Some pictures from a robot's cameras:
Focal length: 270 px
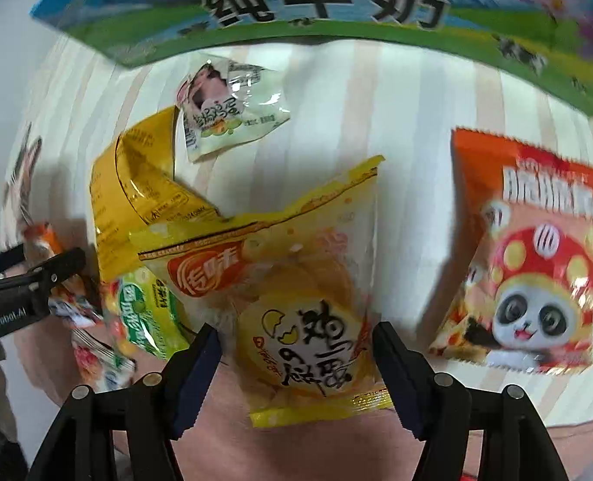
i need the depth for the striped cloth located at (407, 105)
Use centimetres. 11.8 cm from the camera.
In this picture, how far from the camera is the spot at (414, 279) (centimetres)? That's 12.6 cm.
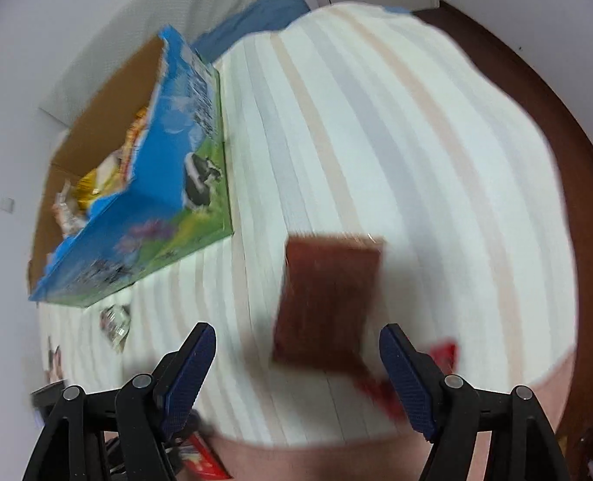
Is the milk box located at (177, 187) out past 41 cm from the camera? No.
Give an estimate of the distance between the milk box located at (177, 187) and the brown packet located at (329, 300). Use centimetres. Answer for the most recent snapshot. Close to 13.6 cm.
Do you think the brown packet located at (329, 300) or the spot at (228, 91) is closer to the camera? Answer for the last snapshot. Should be the brown packet located at (329, 300).
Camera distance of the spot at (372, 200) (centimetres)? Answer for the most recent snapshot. Looks like 18.2 cm.
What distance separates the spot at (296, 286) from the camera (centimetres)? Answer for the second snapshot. Roughly 19.2 cm from the viewpoint.
